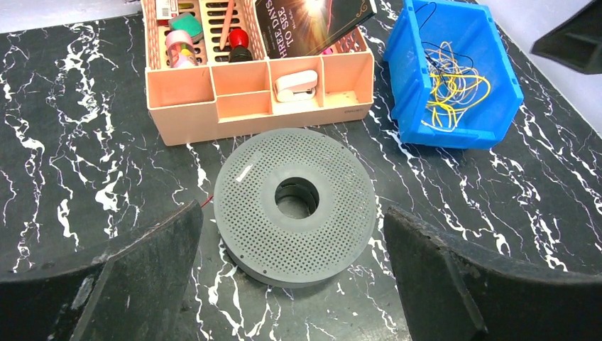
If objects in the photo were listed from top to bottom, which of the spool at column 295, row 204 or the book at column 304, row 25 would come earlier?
the book
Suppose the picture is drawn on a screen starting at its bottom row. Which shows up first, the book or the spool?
the spool
